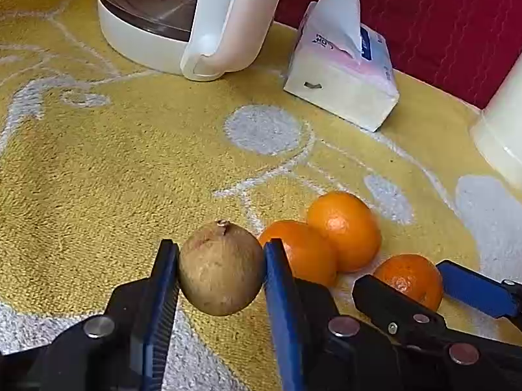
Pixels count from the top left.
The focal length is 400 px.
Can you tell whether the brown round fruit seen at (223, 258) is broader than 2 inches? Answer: no
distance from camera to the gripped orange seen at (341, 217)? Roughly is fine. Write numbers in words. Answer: eight inches
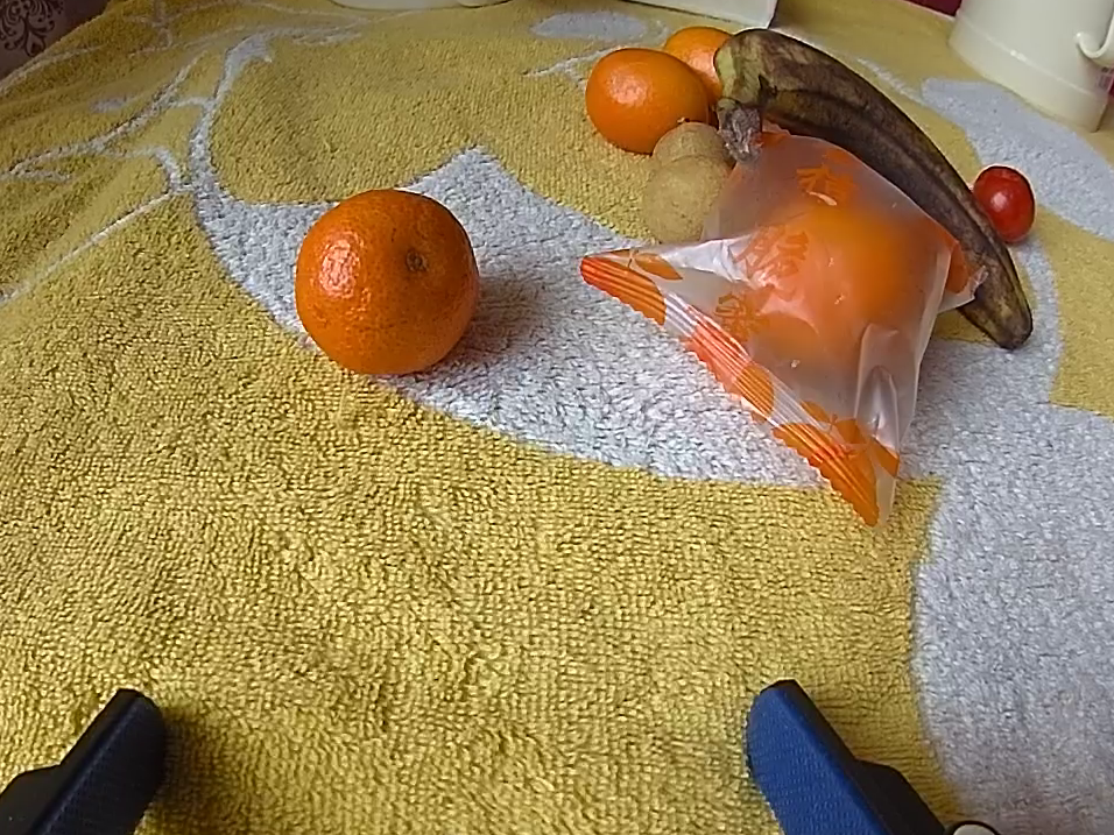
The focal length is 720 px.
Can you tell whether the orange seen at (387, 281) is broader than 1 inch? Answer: yes
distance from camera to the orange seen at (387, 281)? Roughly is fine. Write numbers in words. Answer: five inches
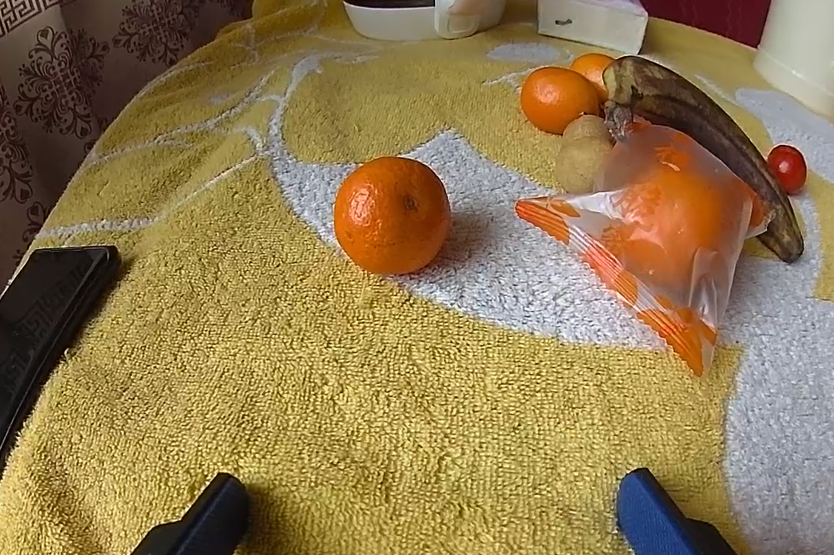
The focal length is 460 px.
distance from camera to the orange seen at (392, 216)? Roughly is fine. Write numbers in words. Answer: five inches
